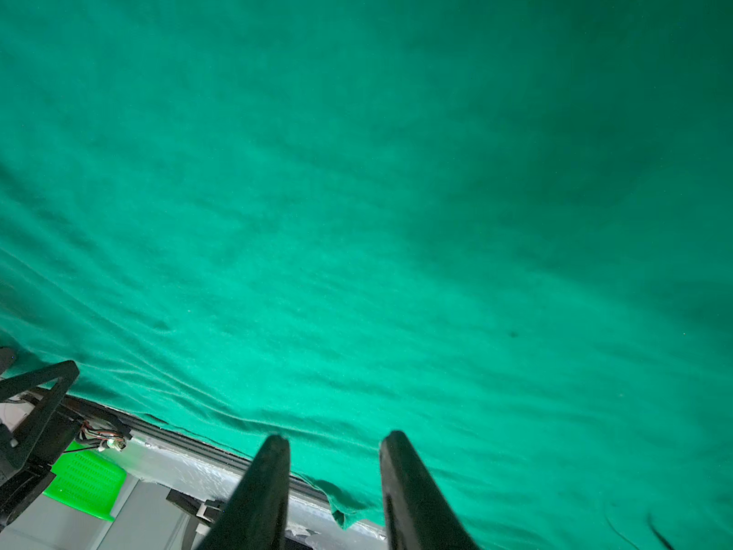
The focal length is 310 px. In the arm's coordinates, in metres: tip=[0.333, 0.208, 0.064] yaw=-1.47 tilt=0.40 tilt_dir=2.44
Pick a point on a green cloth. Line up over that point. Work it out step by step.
Green cloth: pixel (334, 222)
Spot straight below the gripper: (370, 324)
Error right in the picture ≈ -0.014 m
Error up in the picture ≈ 0.047 m
Picture right, in the arm's axes = (cos(yaw), sin(yaw)) = (cos(-1.47), sin(-1.47)) = (0.101, -0.995)
Picture up, in the arm's axes = (-sin(yaw), cos(yaw)) = (0.995, 0.101)
Move = error right · picture right + error up · picture up = -0.014 · (0.101, -0.995) + 0.047 · (0.995, 0.101) = (0.045, 0.019) m
New position = tip + move = (0.333, 0.208) + (0.045, 0.019) = (0.378, 0.227) m
Distance to move = √(0.045² + 0.019²) = 0.049 m
Lined up before the move (within 0.02 m)? 0.049 ≥ 0.02, so no
